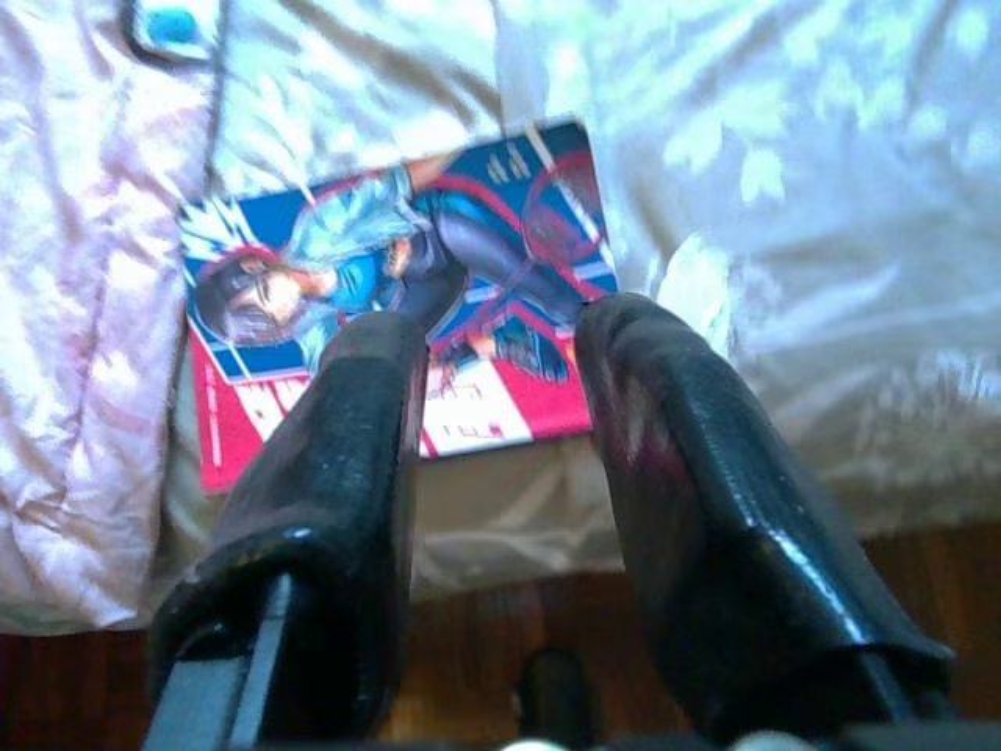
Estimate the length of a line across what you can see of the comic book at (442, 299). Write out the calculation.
Real size ≈ 19.9 cm
Opposite edges: (191, 343), (612, 271)
Size in the image = √((612 − 191)² + (343 − 271)²) = 427 px
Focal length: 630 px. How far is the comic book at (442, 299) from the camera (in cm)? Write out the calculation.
Depth = focal length × real size ÷ size in the image = 630 × 19.9 ÷ 427 = 29.4 cm
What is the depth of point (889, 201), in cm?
29.6
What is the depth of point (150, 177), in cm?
31.0
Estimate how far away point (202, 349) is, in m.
0.297
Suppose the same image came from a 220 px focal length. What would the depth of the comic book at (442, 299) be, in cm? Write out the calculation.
Depth = focal length × real size ÷ size in the image = 220 × 19.9 ÷ 427 = 10.3 cm
